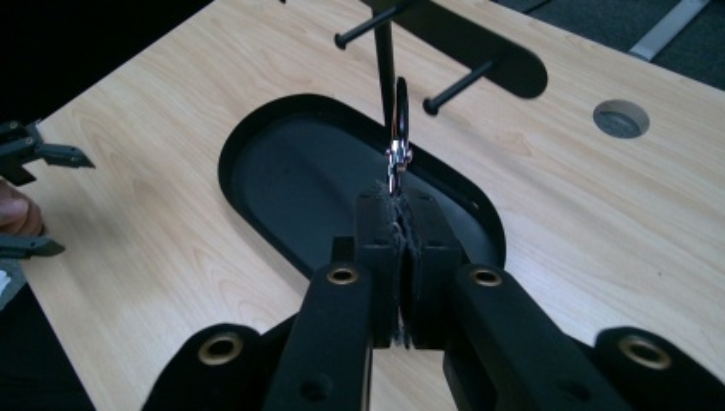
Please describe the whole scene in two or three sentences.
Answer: A black gripper with jointed fingers is closed on a small metallic and black item above a light wood-grain tabletop. Behind it are a black oval tray and a dark rounded piece with pegs projecting from it, and a round hole is visible in the tabletop. At the left edge, part of another dark gripper-like device and a person's hand can be seen.
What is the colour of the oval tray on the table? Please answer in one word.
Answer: Black
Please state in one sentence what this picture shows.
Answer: A black gripper holds a small metallic and black item above a wooden-topped table on which a black oval tray rests.
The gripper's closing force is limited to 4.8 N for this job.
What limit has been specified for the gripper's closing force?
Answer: The gripper's closing force is limited to 4.8 N.
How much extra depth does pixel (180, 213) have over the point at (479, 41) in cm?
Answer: 21.8 cm.
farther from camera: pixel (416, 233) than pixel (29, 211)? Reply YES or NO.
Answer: NO.
